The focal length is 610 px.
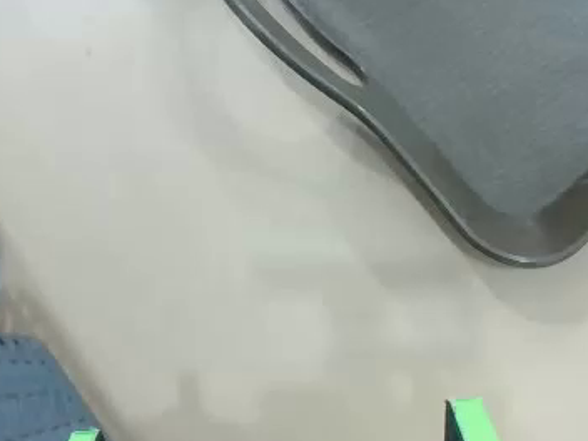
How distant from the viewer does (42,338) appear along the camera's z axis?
10.07 inches

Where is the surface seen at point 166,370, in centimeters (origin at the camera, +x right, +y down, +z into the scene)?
(-5.3, 6.3, 24.7)

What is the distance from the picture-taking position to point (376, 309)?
0.24 metres

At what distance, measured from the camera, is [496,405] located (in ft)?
0.75

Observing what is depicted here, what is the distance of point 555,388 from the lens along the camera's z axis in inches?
8.97

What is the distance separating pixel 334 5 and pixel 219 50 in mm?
56

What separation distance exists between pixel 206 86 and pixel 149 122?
3.0 cm

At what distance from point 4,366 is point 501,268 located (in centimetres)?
20.1

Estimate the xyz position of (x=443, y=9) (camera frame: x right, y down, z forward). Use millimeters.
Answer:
(68, -93, 254)

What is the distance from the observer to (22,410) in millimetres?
197

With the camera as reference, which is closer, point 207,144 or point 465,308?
point 465,308

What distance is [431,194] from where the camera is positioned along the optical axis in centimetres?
22.0

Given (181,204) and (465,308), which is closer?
(465,308)

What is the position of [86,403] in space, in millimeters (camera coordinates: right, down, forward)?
(-91, 81, 249)

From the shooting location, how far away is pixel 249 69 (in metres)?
0.26

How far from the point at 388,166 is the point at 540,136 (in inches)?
2.63

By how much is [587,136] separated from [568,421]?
0.12 m

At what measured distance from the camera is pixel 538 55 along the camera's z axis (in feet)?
0.81

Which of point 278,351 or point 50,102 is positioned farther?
point 50,102

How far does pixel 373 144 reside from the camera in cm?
25.2

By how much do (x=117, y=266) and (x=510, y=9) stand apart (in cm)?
20.9
